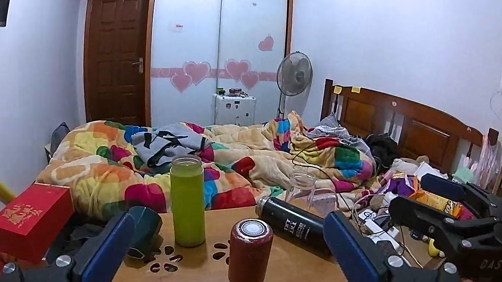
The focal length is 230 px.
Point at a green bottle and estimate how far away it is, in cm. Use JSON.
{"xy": [187, 201], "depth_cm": 40.3}
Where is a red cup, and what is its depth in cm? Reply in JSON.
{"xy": [250, 254], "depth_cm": 29.3}
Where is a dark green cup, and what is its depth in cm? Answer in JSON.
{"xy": [144, 231], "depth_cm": 39.0}
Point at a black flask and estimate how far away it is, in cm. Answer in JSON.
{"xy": [295, 230], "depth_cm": 45.4}
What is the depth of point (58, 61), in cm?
179.5
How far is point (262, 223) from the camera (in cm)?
32.2
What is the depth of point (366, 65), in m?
1.429
